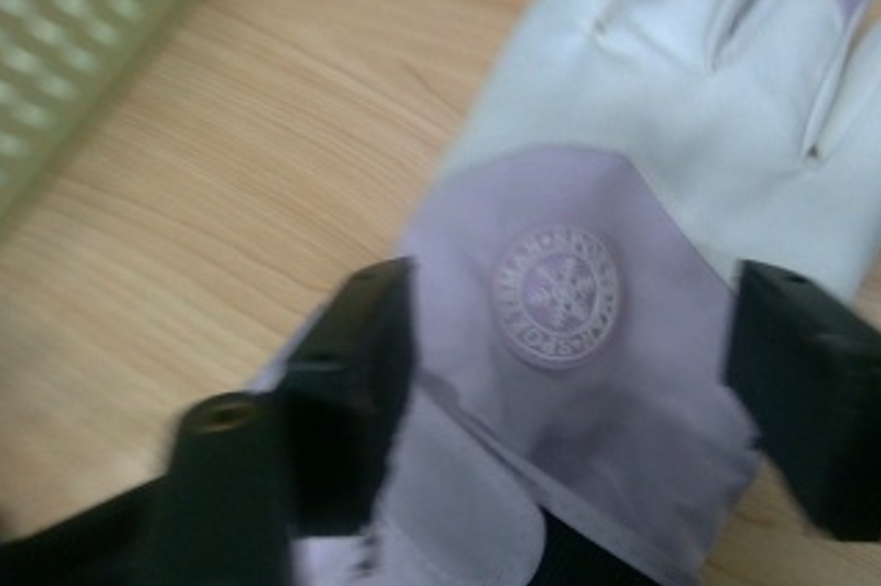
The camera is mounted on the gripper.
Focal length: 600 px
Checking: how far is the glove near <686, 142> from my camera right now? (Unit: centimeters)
Close to 11.4 centimeters.
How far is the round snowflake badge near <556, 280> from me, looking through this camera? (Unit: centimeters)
Roughly 10.1 centimeters from the viewpoint.
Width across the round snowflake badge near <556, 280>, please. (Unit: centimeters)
2.2 centimeters, roughly.
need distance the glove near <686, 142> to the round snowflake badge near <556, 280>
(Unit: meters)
That's roughly 0.039 meters.
